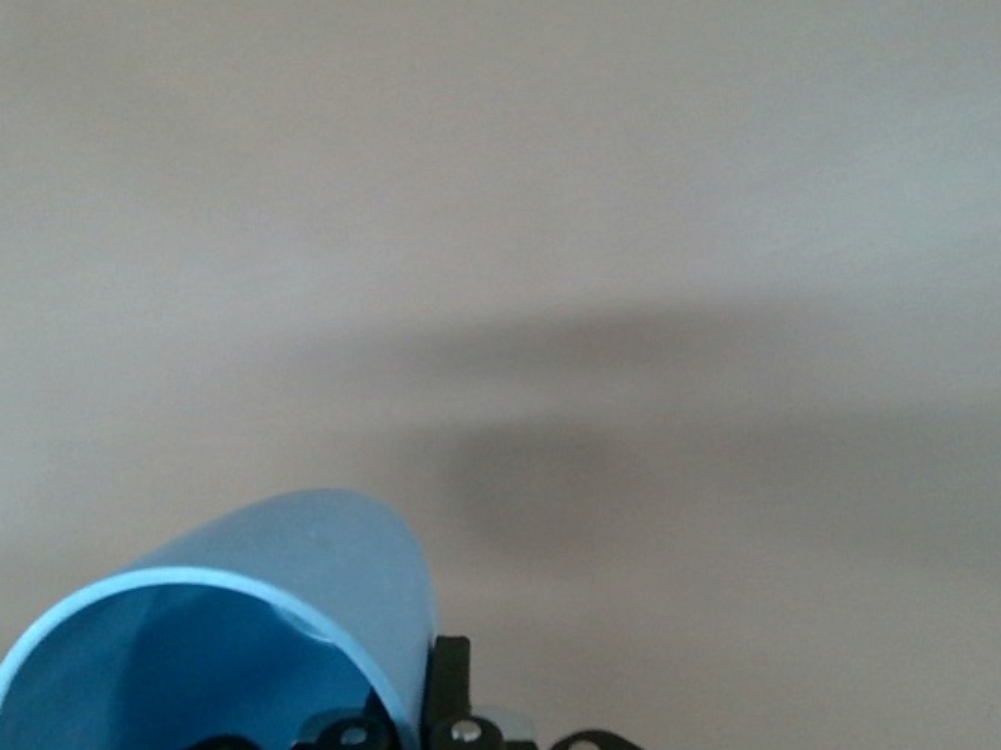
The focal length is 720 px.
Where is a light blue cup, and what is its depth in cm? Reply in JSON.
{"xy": [207, 669], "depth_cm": 18.5}
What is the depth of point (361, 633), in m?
0.129
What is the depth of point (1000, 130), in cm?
27.2
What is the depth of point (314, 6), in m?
0.374
